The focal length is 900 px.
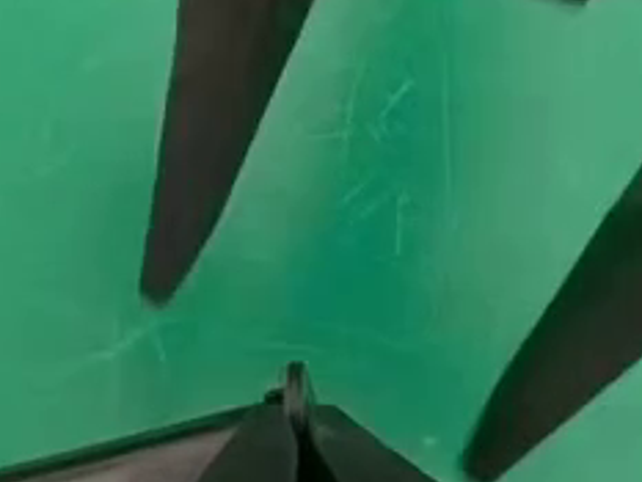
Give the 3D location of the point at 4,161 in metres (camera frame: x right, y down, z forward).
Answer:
(-0.081, -0.021, 0.223)

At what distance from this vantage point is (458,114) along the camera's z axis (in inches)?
9.83

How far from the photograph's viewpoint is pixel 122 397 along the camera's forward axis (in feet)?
0.68

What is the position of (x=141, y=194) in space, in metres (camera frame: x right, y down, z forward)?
(-0.046, -0.012, 0.226)

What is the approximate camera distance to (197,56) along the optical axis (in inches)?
5.53

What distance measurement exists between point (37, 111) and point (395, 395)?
11.7 cm

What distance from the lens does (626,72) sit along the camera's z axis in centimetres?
26.3

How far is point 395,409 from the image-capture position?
0.22 meters

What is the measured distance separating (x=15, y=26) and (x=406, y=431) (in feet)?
0.48

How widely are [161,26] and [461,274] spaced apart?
0.10 m

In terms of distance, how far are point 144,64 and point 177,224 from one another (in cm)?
10.3

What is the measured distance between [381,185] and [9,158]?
0.10 metres

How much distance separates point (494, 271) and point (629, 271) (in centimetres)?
9.6

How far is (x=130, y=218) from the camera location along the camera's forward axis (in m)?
0.22

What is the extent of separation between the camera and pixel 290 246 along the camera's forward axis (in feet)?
0.75

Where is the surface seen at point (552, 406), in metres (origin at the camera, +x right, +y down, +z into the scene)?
(0.036, 0.026, 0.145)

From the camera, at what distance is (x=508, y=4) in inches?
10.43

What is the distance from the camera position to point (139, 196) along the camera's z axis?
226mm

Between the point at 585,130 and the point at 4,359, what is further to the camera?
the point at 585,130
